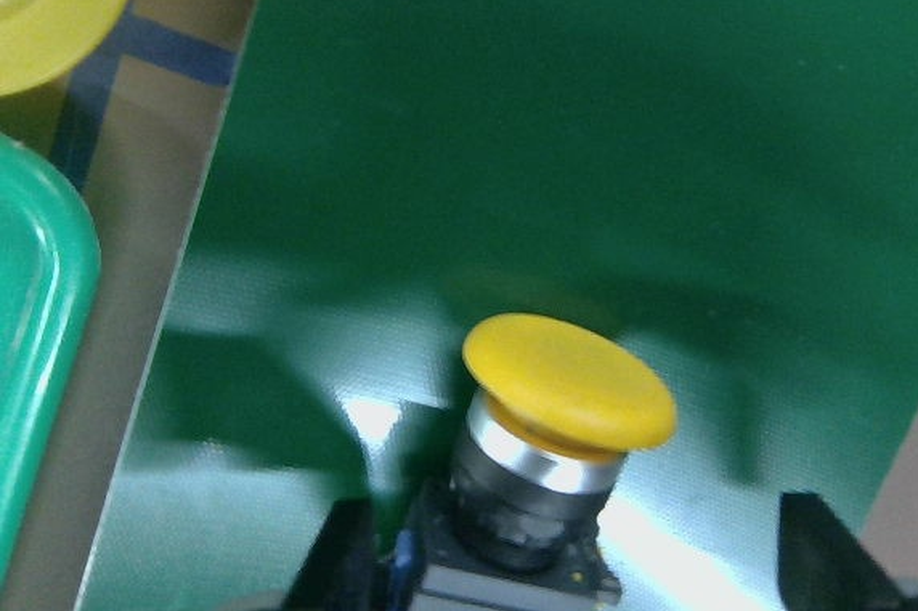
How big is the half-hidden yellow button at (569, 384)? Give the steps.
Actual size ≈ 3.7 cm
Edges: (465, 350), (675, 420)
Apparent size = sqrt((675 - 465)^2 + (420 - 350)^2) = 221 px
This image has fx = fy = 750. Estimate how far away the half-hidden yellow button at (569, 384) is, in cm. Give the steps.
Distance from the camera = focal length * actual size / apparent size = 750 * 3.7 / 221 = 12.6 cm
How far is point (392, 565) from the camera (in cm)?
13.2
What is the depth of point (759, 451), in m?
0.15
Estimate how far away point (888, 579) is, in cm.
11.2
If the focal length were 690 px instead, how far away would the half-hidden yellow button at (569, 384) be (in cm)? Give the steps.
Distance from the camera = focal length * actual size / apparent size = 690 * 3.7 / 221 = 11.6 cm
